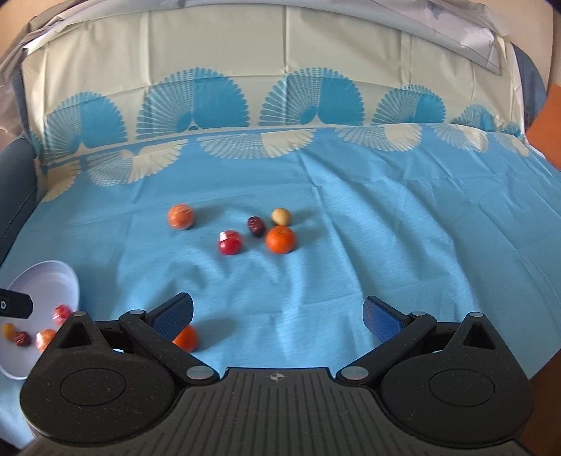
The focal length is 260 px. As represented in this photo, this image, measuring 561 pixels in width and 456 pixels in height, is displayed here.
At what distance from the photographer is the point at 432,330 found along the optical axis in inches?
3.03

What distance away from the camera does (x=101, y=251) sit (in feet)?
1.096

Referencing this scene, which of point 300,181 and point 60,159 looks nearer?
point 300,181

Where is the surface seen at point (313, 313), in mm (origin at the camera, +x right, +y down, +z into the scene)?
(36, 80, 260)

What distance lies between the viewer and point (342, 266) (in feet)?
0.994

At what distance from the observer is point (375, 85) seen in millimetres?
555

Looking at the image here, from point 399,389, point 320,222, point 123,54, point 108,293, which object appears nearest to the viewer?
point 399,389

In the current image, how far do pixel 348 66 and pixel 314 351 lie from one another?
0.608 metres

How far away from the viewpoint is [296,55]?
19.54 inches

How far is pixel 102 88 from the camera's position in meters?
0.435

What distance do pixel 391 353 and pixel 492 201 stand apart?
20.41 inches

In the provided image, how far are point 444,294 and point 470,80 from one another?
0.745m

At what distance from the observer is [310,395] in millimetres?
50

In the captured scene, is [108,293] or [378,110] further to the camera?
[378,110]

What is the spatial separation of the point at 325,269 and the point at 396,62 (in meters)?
0.596

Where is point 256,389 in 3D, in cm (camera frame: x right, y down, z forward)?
(-0.5, 3.5, 5.2)

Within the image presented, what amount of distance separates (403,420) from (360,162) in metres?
0.488

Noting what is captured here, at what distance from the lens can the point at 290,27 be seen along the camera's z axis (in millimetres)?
456

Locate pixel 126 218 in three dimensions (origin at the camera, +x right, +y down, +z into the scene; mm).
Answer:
(-254, -29, 385)

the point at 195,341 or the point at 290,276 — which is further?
the point at 290,276

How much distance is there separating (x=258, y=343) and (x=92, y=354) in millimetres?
201

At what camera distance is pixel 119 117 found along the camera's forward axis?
1.594 ft

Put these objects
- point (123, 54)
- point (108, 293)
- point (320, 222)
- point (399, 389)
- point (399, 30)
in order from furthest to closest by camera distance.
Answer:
point (399, 30) > point (123, 54) > point (320, 222) > point (108, 293) > point (399, 389)
